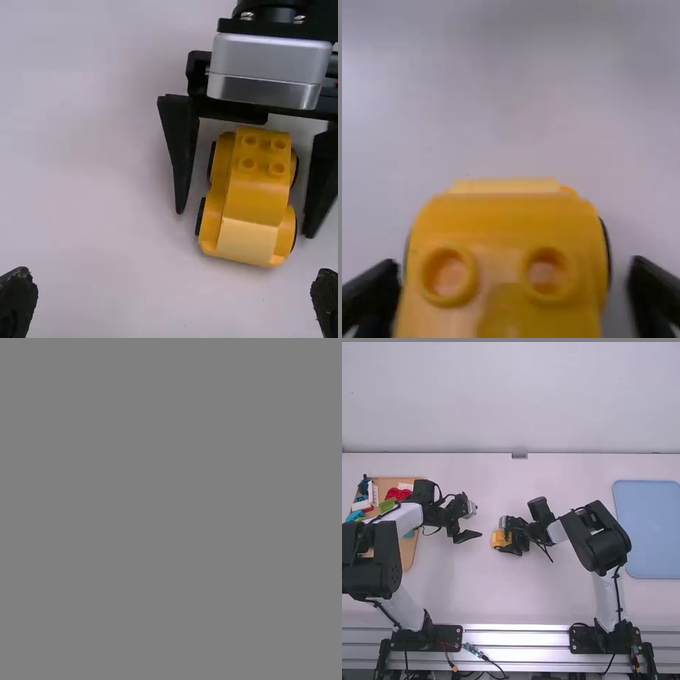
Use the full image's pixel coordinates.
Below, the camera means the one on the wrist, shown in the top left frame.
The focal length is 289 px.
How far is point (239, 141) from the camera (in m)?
0.176
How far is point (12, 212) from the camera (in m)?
0.214
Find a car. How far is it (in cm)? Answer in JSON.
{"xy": [250, 195], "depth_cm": 16.1}
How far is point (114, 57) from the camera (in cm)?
30.0
